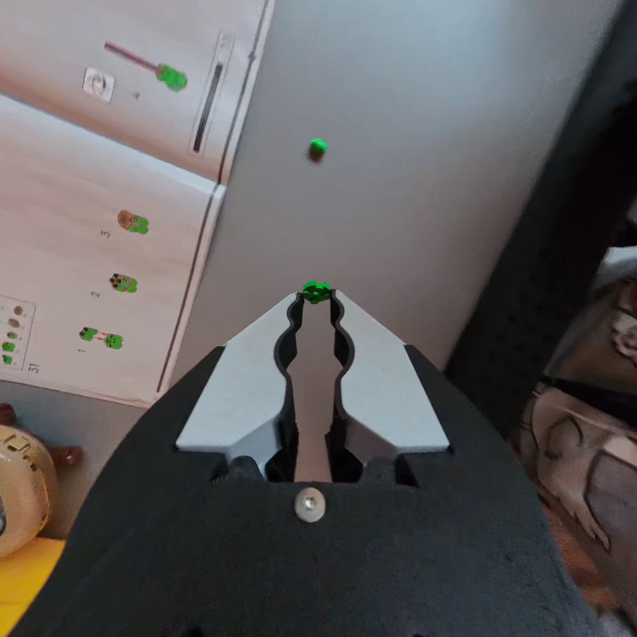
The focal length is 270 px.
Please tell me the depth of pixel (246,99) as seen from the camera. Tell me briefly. The depth of pixel (246,99) is 7.7 in.
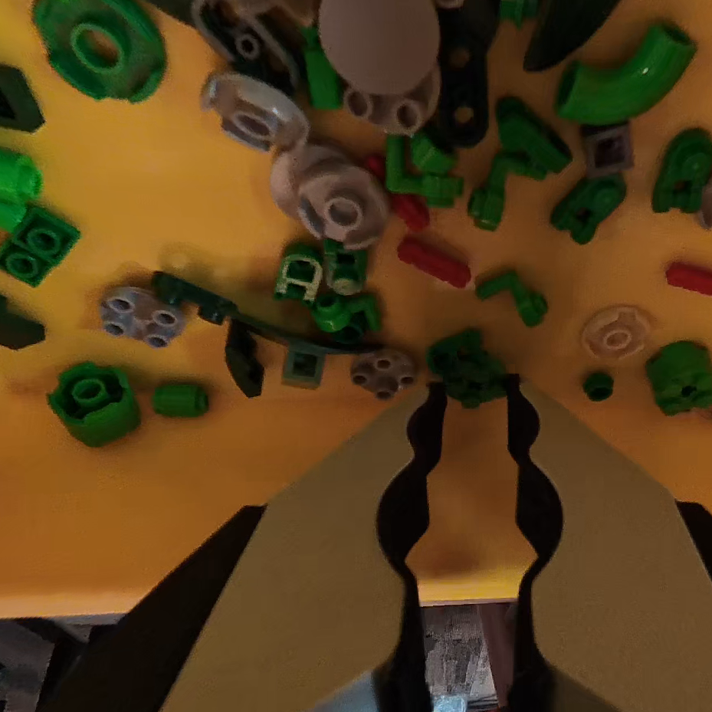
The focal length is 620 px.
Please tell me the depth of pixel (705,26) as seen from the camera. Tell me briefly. The depth of pixel (705,26) is 3.6 in.
